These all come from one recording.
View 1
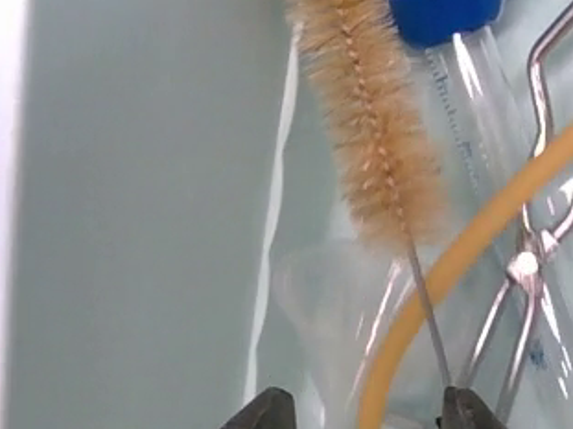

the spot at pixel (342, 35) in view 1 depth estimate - 20.4 centimetres
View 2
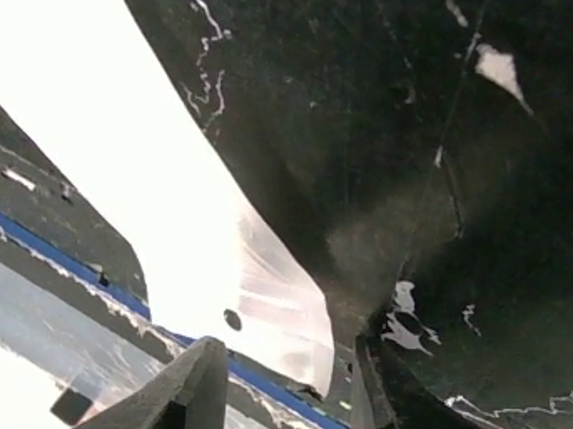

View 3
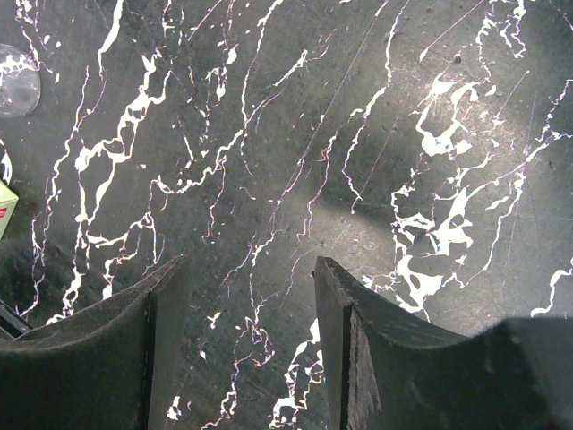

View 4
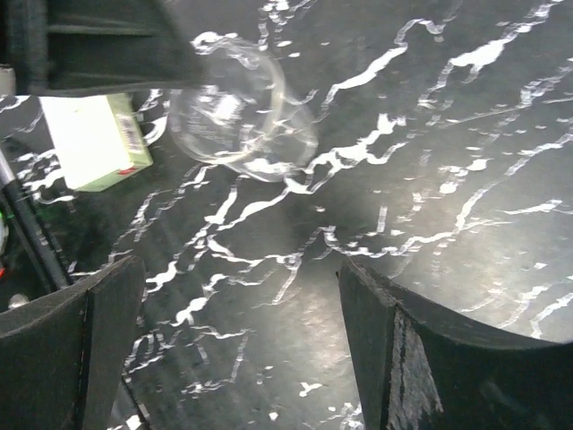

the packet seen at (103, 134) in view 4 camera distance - 27.8 centimetres
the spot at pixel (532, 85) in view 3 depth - 19.7 centimetres
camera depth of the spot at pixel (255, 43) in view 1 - 21.7 centimetres
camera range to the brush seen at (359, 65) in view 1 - 20.3 centimetres
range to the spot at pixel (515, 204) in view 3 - 21.1 centimetres
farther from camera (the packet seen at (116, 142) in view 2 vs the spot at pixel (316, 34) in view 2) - the packet seen at (116, 142) in view 2
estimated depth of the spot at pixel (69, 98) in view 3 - 28.8 centimetres
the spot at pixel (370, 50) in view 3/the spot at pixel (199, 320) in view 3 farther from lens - the spot at pixel (199, 320) in view 3
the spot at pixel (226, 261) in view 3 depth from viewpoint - 27.5 centimetres
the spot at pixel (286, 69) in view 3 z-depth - 23.3 centimetres
